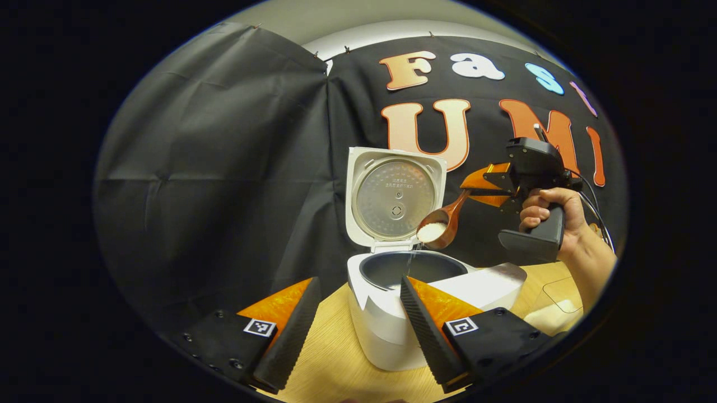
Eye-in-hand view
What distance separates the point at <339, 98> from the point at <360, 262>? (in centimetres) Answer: 85.3
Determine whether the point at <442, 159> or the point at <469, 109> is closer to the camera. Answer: point at <442, 159>
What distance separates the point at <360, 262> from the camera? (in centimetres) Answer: 34.2
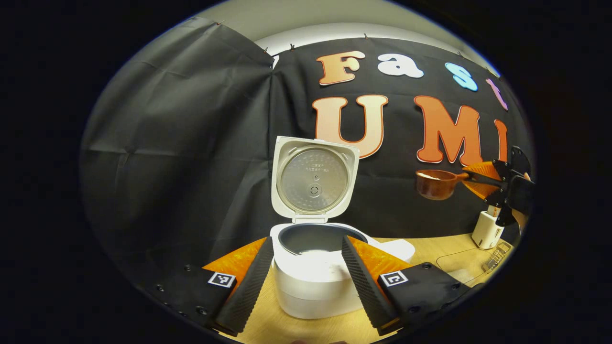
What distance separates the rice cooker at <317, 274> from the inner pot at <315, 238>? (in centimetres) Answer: 28.7
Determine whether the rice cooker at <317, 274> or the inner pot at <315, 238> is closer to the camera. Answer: rice cooker
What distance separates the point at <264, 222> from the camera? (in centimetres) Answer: 69.1
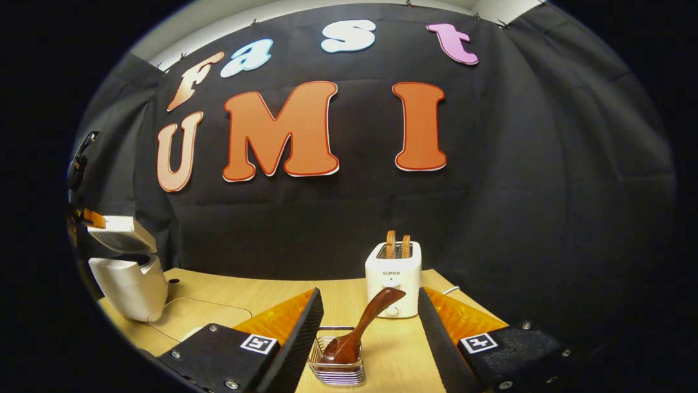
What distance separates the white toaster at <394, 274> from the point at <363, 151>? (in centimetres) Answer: 35.2
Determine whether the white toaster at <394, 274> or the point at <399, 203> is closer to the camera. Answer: white toaster at <394, 274>
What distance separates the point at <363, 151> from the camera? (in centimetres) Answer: 53.3
